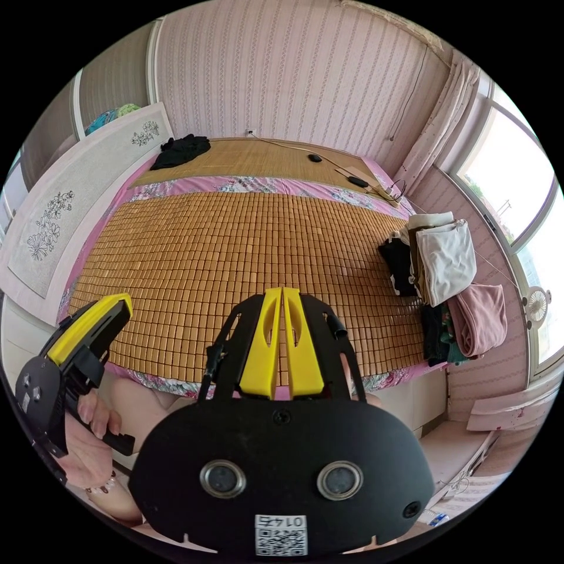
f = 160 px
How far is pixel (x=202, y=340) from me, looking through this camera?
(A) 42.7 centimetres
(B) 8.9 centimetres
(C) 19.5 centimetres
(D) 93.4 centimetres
(A)
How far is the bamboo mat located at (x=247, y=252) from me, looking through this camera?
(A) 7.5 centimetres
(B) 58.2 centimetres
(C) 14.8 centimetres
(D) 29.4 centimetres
(B)
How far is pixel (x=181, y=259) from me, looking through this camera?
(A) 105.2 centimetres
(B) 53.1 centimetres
(B)
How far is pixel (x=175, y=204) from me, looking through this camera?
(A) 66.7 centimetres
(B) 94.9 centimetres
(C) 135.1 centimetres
(A)
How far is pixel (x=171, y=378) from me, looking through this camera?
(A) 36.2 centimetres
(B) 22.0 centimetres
(A)
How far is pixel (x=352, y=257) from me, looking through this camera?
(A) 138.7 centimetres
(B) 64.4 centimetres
(B)
